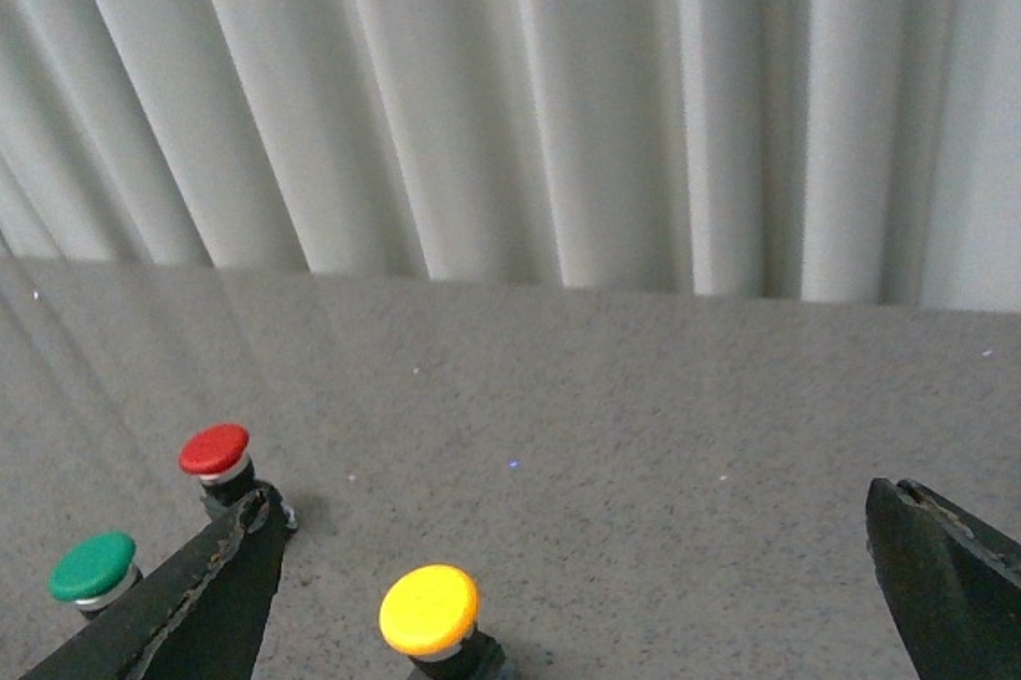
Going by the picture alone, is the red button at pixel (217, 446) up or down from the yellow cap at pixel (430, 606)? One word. up
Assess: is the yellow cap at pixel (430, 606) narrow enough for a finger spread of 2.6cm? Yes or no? no
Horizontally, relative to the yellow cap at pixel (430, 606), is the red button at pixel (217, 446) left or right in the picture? left
